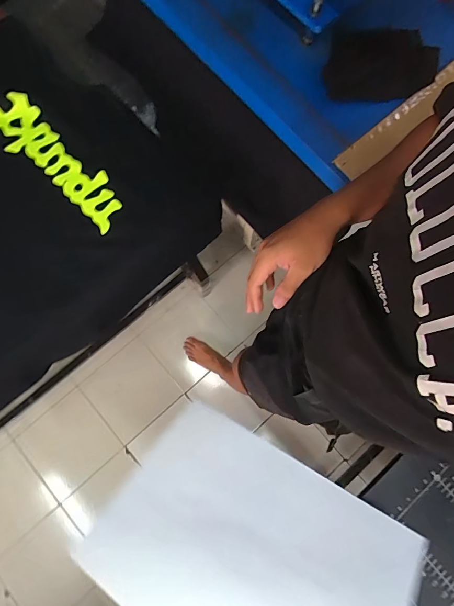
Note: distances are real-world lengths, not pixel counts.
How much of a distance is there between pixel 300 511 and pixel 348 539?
2.98 inches

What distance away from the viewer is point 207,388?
1.503 m

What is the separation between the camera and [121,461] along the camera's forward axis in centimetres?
143.4

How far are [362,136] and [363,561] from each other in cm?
63.4

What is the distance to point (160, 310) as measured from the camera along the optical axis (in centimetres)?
153.9

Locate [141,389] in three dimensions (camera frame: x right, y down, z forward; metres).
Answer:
(-0.364, 0.369, 1.517)

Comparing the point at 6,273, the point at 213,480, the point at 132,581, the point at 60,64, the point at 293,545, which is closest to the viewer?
the point at 132,581

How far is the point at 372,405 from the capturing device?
0.373 m

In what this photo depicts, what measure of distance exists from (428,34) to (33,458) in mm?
1756

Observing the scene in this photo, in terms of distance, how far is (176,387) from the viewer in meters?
1.550

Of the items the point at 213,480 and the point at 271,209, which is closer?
the point at 213,480

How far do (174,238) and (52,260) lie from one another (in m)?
0.231

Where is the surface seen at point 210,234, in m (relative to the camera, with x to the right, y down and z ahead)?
(-0.035, -0.143, 0.747)

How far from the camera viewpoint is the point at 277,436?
143.6 centimetres

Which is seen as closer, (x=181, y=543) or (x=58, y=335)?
(x=181, y=543)

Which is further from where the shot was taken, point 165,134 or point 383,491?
point 165,134

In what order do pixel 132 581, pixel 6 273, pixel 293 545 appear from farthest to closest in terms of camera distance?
1. pixel 6 273
2. pixel 293 545
3. pixel 132 581

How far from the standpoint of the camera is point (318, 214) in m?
0.412

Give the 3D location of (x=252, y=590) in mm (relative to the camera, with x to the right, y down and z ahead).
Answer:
(36, 394, 489)

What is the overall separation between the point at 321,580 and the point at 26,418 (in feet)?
4.360

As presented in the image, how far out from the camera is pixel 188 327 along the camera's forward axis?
1.580 meters

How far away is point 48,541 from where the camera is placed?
1.369 meters

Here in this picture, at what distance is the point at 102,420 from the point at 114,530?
101.9 centimetres
